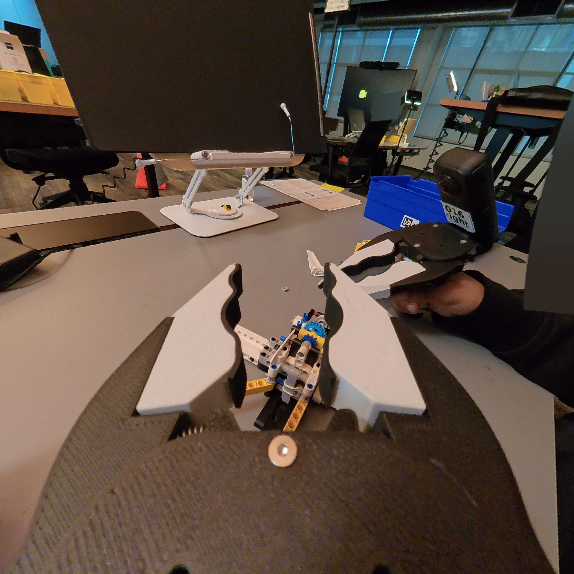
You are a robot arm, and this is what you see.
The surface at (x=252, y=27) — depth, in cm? About 39.9 centimetres.
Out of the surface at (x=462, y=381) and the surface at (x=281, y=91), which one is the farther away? The surface at (x=281, y=91).
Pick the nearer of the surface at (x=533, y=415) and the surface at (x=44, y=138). The surface at (x=533, y=415).
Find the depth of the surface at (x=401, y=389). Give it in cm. About 6.7 centimetres.
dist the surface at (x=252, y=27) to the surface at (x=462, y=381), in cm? About 60.7 centimetres.
